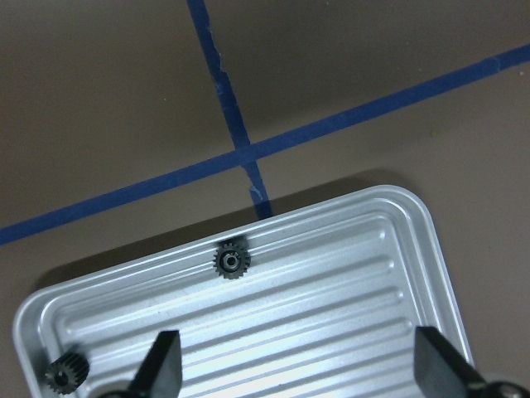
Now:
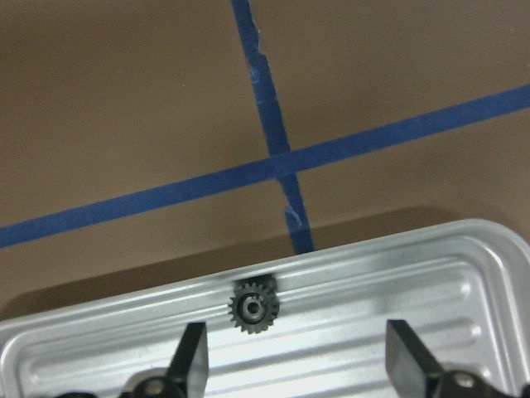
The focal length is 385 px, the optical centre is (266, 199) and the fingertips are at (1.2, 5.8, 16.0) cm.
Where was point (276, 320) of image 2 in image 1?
[248, 269]
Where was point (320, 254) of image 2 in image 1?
[276, 218]
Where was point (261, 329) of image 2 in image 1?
[238, 275]
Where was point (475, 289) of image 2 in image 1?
[389, 234]
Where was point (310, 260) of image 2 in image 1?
[270, 224]
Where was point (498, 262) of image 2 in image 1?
[403, 214]
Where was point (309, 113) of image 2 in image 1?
[262, 114]
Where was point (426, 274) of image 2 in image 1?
[354, 227]
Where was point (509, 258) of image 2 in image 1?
[411, 210]
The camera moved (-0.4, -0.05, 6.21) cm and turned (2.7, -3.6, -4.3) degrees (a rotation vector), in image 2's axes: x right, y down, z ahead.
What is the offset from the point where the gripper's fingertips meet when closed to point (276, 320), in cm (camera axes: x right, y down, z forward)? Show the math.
In image 1: (248, 269)
Lens distortion: small
Without the rotation = (248, 269) rotated by (-2.7, 3.6, 4.3) degrees = (266, 287)
Parallax in y = 287 - 320 = -33 px
Pixels from centre = 287 - 199 = 88 px
Depth = (focal length * move down - pixels from centre * move ahead) / parallax = (385 * (-0.05) - 88 * 6.21) / (-33) = (-19.25 - 546.48) / (-33) = -565.73 / (-33) = 17.1 cm
Right of the camera = (x - centre x) * depth / focal length = (276 - 266) * 17.1 / 385 = 0.4 cm
Down from the camera = (y - centre y) * depth / focal length = (320 - 199) * 17.1 / 385 = 5.4 cm
From the fingertips = (right, down, depth) - fingertips = (0.4, 5.4, 17.1) - (1.2, 5.8, 16.0) = (-0.8, -0.4, 1.1) cm
Between the fingers? maybe
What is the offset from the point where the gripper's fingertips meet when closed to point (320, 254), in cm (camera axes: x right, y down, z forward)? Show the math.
In image 1: (276, 218)
Lens distortion: small
Without the rotation = (276, 218) rotated by (-2.7, 3.6, 4.3) degrees = (298, 238)
Parallax in x = 298 - 320 = -22 px
Pixels from centre = 298 - 266 = 32 px
Depth = (focal length * move right - pixels from centre * move ahead) / parallax = (385 * (-0.4) - 32 * 6.21) / (-22) = (-154 - 198.72) / (-22) = -352.72 / (-22) = 16.0 cm
Right of the camera = (x - centre x) * depth / focal length = (320 - 266) * 16.0 / 385 = 2.2 cm
Down from the camera = (y - centre y) * depth / focal length = (254 - 199) * 16.0 / 385 = 2.3 cm
From the fingertips = (right, down, depth) - fingertips = (2.2, 2.3, 16.0) - (1.2, 5.8, 16.0) = (1.0, -3.5, 0.0) cm
Between the fingers? no
